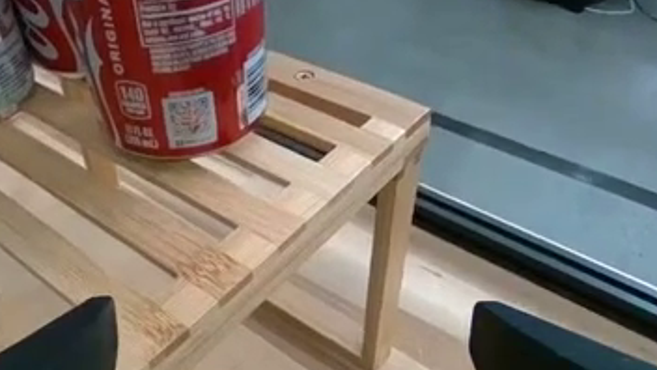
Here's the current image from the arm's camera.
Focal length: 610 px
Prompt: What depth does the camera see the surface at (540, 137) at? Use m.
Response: 2.014

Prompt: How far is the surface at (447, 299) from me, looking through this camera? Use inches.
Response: 15.4

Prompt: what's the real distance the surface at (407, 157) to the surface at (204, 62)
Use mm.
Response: 98

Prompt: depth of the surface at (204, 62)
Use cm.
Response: 19.0

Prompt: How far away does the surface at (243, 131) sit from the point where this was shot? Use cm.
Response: 21.7

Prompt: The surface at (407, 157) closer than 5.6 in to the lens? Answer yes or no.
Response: no

